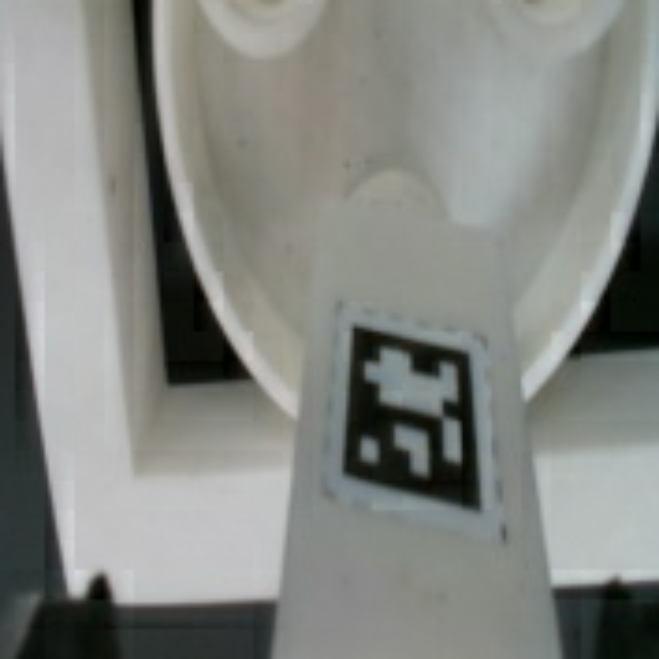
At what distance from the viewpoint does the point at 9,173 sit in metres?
0.123

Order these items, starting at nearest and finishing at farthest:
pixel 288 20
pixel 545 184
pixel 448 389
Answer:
pixel 448 389, pixel 288 20, pixel 545 184

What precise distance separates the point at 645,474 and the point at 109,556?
12.7 cm

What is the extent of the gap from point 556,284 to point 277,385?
64 millimetres

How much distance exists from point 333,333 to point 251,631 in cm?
10.3

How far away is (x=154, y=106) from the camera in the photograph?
14.7 cm

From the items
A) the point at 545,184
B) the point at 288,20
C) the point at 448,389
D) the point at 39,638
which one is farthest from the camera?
the point at 545,184

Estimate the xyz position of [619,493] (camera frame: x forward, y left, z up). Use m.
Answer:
(0.137, -0.067, -0.021)

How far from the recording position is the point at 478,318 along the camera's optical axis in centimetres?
10.1

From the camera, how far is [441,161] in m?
0.143

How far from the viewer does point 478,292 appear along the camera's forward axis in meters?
0.105

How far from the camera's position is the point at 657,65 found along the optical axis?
120 millimetres

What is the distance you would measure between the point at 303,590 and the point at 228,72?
0.280ft

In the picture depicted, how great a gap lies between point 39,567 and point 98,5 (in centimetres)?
10.3

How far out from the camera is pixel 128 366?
0.136m

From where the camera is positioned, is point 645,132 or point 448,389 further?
point 645,132

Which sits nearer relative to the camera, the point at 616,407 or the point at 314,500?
the point at 314,500

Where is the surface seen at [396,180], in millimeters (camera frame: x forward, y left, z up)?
(143, -16, 20)

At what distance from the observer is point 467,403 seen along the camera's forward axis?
9.1 centimetres

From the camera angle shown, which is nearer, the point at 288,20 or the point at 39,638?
the point at 39,638

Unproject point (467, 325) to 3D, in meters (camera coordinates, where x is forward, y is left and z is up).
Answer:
(0.100, -0.023, 0.000)

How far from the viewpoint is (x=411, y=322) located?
0.099 meters
